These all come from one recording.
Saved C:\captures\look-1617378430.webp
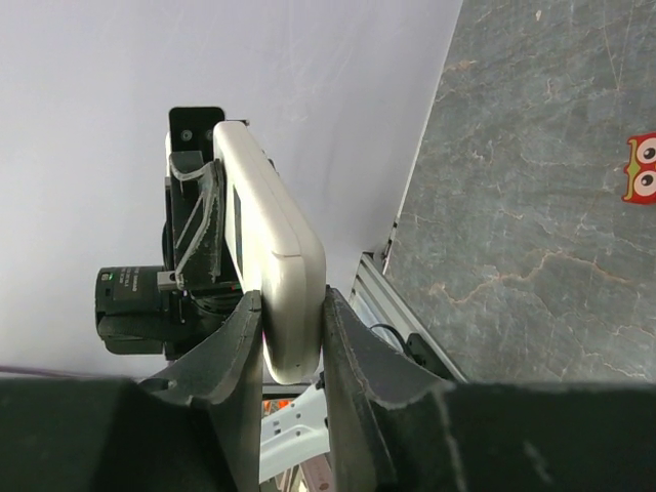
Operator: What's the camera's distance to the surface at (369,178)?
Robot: about 73.3 cm
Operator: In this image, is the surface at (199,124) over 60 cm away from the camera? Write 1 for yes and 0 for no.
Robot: 0
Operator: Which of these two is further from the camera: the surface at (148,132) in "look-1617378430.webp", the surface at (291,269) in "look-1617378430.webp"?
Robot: the surface at (148,132) in "look-1617378430.webp"
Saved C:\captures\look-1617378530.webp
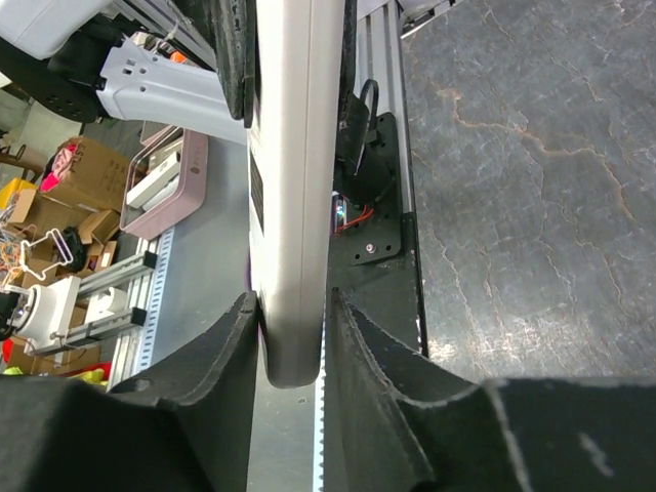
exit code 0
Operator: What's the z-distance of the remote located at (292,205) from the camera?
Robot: about 10.4 cm
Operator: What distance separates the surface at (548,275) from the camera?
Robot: about 38.9 cm
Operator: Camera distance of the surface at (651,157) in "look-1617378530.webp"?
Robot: about 37.7 cm
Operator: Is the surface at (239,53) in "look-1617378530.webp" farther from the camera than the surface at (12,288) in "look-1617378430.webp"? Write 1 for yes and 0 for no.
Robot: 0
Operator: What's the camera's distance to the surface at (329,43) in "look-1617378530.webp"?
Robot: about 8.8 cm
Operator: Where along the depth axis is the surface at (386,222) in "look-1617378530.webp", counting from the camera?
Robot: about 50.2 cm
